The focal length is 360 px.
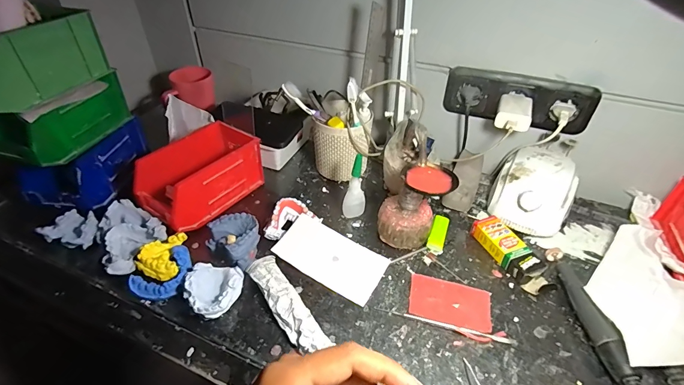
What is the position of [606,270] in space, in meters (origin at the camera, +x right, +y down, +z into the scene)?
(0.331, 0.097, 0.449)

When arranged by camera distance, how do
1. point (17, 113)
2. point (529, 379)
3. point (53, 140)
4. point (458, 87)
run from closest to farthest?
point (529, 379) → point (17, 113) → point (53, 140) → point (458, 87)

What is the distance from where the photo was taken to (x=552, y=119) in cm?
56.4

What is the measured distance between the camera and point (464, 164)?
2.067ft

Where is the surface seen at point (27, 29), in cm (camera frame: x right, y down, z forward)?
(-36.1, -18.8, 41.2)

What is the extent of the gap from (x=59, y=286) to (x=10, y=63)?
0.404m

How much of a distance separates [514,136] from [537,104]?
0.072 meters

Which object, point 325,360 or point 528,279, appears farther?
point 528,279

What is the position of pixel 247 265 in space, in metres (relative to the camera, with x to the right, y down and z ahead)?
(-0.122, 0.095, 0.461)

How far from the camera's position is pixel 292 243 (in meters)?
0.487

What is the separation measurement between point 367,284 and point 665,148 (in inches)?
19.47

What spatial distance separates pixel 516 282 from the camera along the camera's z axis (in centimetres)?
46.2

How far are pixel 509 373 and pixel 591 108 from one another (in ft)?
1.323

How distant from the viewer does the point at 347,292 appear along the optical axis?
0.446 m

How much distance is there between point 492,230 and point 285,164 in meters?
0.358

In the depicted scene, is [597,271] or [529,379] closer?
[529,379]

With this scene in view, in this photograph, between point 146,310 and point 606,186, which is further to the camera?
point 606,186

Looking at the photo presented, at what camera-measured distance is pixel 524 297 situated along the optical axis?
447 millimetres

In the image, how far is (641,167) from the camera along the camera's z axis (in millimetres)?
563

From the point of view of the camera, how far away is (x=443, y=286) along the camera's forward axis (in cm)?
45.6

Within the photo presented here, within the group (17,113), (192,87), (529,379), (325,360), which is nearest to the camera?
(325,360)

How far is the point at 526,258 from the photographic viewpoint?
0.465 meters

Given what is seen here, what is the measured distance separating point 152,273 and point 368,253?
0.274 meters
